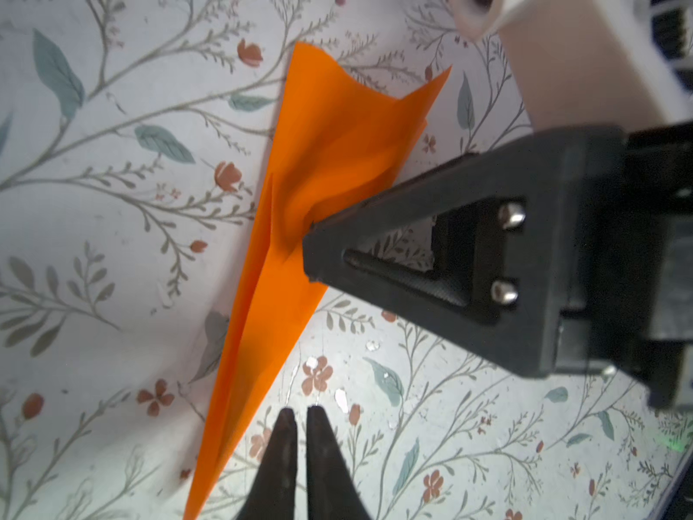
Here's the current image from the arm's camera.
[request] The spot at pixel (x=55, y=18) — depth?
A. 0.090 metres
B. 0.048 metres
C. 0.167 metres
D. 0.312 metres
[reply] A.
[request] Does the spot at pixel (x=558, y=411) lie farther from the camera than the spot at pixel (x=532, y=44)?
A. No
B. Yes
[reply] B.
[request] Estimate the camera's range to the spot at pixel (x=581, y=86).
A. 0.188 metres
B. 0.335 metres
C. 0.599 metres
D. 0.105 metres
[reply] D.
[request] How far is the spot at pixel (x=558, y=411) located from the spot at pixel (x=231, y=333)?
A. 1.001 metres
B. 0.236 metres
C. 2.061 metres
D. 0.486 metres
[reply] B.
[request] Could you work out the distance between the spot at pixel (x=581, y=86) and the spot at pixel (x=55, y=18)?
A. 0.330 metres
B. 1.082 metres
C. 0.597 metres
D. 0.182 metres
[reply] D.
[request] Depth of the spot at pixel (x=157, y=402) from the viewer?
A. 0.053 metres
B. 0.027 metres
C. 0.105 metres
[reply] C.
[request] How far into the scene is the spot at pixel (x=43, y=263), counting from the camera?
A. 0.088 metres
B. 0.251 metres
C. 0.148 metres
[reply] A.
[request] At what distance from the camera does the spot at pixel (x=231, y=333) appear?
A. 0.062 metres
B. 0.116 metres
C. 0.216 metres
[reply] B.
